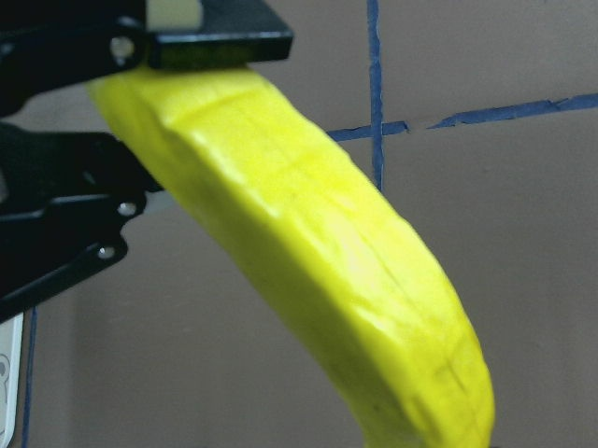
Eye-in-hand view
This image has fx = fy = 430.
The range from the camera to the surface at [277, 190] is 11 centimeters.
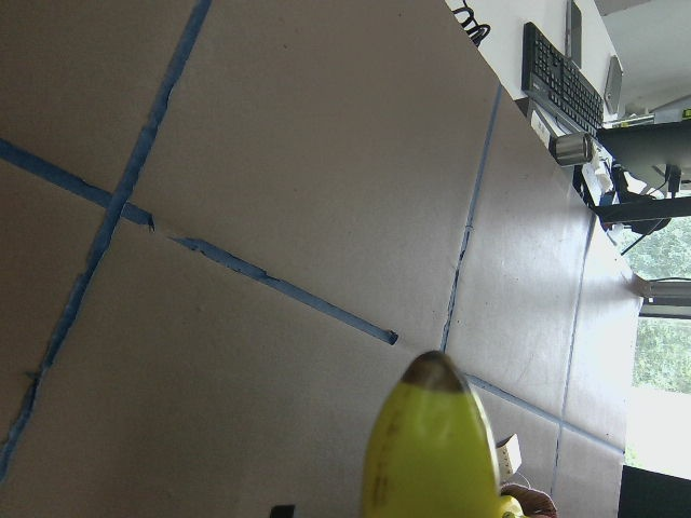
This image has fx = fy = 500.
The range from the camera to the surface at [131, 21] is 32 centimeters.
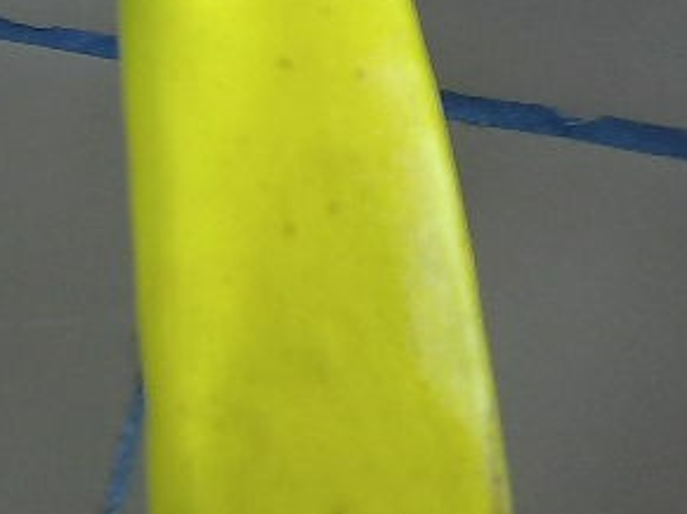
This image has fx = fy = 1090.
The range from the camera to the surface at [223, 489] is 12 centimeters.
